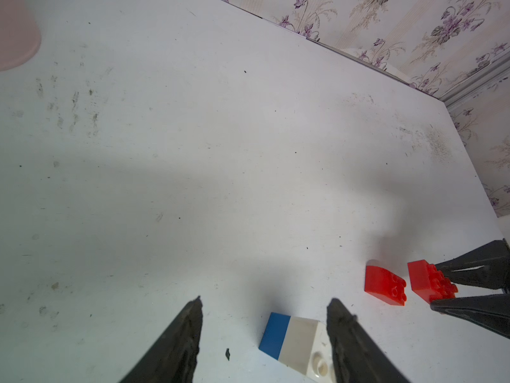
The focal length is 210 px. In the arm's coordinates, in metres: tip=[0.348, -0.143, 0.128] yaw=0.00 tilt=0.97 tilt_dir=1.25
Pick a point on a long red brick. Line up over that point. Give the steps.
Long red brick: at (424, 279)
Going straight down, the gripper lands at: (210, 302)
Gap right in the picture: about 0.239 m
Gap up in the picture: about 0.019 m
Picture right, in the arm's axes = (cos(yaw), sin(yaw)) = (cos(0.00), sin(0.00)) = (1.000, 0.000)
Picture up, in the arm's axes = (-sin(yaw), cos(yaw)) = (0.000, 1.000)
Move = gap right * picture right + gap up * picture up = 0.239 * (1.000, 0.000) + 0.019 * (0.000, 1.000) = (0.239, 0.019) m
Target = tip + move = (0.348, -0.143) + (0.239, 0.019) = (0.587, -0.124) m
Length of the move = sqrt(0.239^2 + 0.019^2) = 0.240 m
Already lined up (within 0.02 m)? 0.240 >= 0.02, so no
